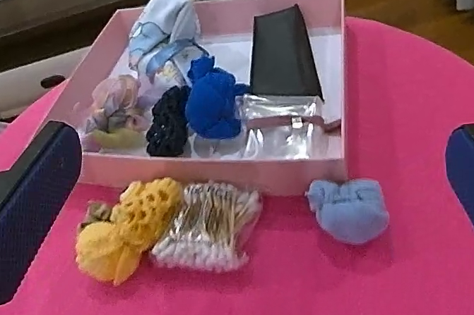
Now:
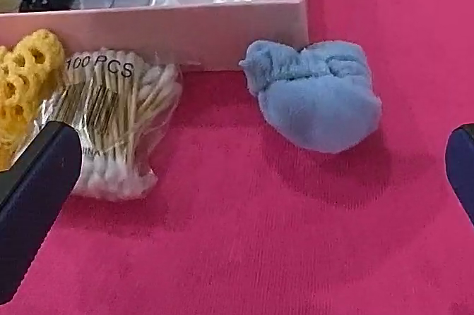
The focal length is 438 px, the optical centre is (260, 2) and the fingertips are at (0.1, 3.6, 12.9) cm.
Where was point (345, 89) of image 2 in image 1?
[365, 208]
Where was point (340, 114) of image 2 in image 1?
[362, 222]
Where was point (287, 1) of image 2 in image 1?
[335, 155]
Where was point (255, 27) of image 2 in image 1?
[314, 172]
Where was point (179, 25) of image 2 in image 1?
[263, 170]
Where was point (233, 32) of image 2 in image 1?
[299, 175]
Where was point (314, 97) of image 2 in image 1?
[347, 213]
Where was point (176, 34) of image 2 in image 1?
[260, 176]
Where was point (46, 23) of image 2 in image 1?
[168, 166]
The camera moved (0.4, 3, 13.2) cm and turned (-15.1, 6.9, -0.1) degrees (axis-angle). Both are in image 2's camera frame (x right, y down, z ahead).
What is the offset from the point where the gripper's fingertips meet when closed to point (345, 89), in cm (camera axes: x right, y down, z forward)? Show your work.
Same point in image 1: (365, 208)
Lens distortion: too large to triangulate
Depth by eye ≈ 16.0 cm
Right of the camera ≈ 3.2 cm
Down from the camera ≈ 3.3 cm
From the fingertips = (right, down, depth) − fingertips = (3.2, 3.3, 16.0) − (0.1, 3.6, 12.9) = (3.1, -0.3, 3.1) cm
Would the fingertips close on that exact spot? no
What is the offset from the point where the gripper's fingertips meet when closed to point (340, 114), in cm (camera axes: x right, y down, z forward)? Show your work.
Same point in image 1: (362, 222)
Lens distortion: too large to triangulate
Depth by eye ≈ 15.8 cm
Right of the camera ≈ 3.0 cm
Down from the camera ≈ 4.2 cm
From the fingertips = (right, down, depth) − fingertips = (3.0, 4.2, 15.8) − (0.1, 3.6, 12.9) = (2.9, 0.6, 2.9) cm
Would the fingertips close on that exact spot? no
